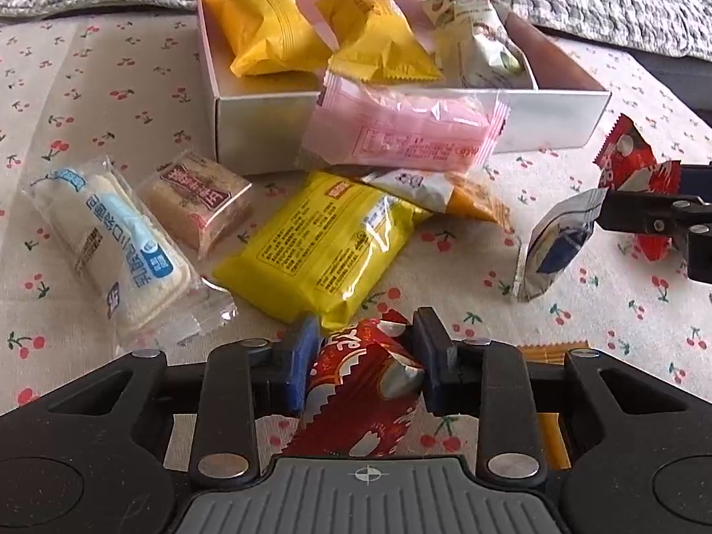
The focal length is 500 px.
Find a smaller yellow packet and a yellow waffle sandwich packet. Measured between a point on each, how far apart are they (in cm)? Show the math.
Smaller yellow packet: pixel (267, 32), depth ≈ 29.6 cm
Yellow waffle sandwich packet: pixel (330, 245), depth ≈ 19.7 cm
Difference across the image ≈ 13.4 cm
Depth difference = 29.6 - 19.7 = 9.9 cm
Straight-line distance = √(difference across the image² + depth difference²) = √(13.4² + 9.9²) = 16.7 cm
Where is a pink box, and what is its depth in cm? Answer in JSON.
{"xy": [260, 115], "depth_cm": 22.6}
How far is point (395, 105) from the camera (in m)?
0.217
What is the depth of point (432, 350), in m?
0.115
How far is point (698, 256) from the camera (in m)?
0.139
